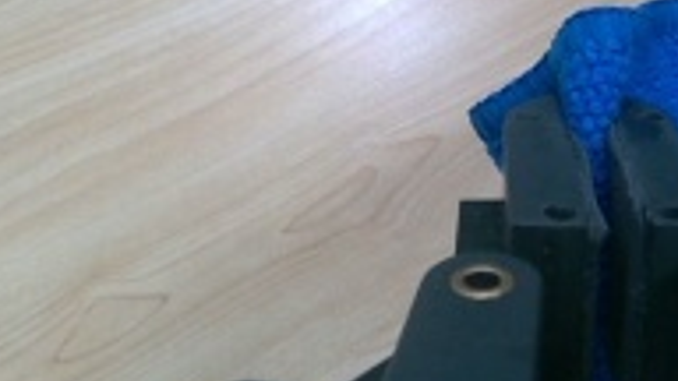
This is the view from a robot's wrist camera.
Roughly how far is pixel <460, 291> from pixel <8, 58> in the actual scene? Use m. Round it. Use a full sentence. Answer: Going straight from pixel <460, 291> to pixel <8, 58> covers 0.28 m.
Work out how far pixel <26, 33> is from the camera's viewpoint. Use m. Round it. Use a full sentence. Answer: The range from the camera to pixel <26, 33> is 0.32 m.
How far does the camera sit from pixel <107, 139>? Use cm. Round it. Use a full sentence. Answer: Pixel <107, 139> is at a depth of 28 cm.
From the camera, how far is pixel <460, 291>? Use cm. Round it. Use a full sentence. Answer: Relative to the camera, pixel <460, 291> sits at a depth of 7 cm.
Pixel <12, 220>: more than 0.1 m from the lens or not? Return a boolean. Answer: True
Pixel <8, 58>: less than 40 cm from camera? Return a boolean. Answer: True
